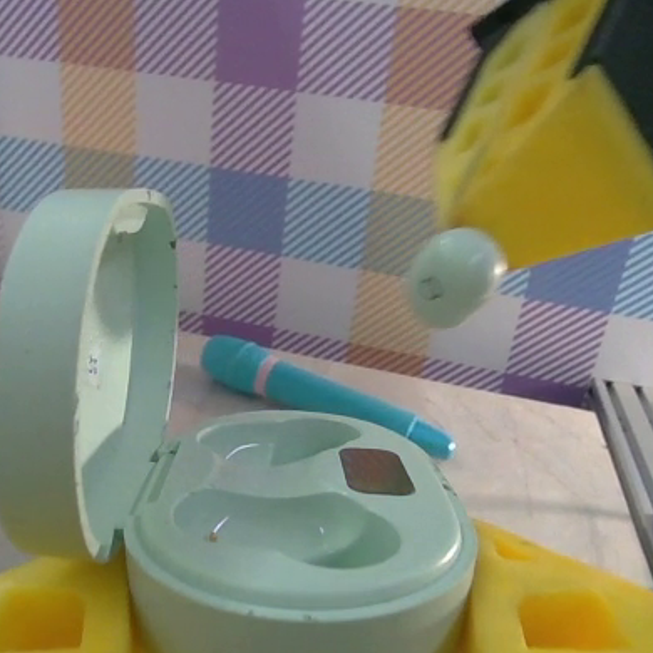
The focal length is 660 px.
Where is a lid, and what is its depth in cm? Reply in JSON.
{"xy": [84, 332], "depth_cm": 5.5}
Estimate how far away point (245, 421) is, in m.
0.099
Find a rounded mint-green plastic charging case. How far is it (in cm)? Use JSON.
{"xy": [337, 533], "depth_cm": 7.3}
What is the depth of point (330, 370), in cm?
66.2
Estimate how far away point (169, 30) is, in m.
0.668
